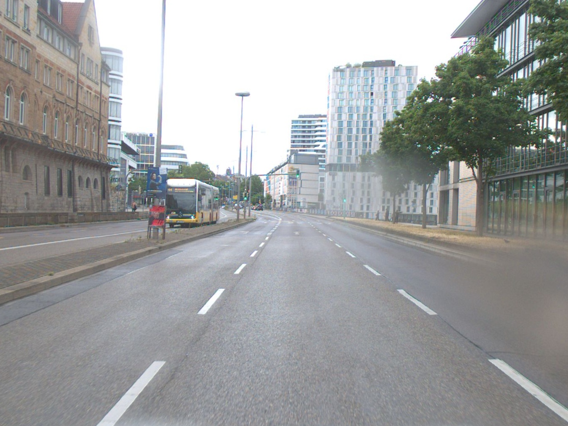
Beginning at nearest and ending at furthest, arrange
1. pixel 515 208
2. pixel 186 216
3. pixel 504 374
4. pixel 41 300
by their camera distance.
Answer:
pixel 504 374 < pixel 41 300 < pixel 515 208 < pixel 186 216

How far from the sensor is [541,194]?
143 ft

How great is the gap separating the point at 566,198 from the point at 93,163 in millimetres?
47050

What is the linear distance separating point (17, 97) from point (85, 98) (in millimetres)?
18070

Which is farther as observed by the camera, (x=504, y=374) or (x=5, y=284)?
(x=5, y=284)

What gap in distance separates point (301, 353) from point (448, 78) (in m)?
29.5

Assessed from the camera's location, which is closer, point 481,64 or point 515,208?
point 481,64

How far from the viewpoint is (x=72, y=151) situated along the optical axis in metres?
64.0

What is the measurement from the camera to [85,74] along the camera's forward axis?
221 ft

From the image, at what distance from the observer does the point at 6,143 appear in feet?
155

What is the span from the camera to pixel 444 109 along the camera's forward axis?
114 feet

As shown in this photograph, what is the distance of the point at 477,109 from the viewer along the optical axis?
33124 millimetres

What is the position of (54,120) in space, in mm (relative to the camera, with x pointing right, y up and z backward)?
(-19646, 7532, -59075)

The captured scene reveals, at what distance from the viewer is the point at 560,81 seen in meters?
21.1

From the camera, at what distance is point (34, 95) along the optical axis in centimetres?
5290

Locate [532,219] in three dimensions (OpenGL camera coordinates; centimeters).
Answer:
(1617, -41, -4363)

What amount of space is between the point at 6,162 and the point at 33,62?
8691mm

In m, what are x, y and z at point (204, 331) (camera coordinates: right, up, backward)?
(-1.01, -1.42, -8.63)

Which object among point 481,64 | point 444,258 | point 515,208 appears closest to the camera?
point 444,258

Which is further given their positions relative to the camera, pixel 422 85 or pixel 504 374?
pixel 422 85

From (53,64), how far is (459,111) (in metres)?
38.6

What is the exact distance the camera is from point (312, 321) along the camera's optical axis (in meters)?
9.48

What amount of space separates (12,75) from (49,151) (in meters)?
10.4
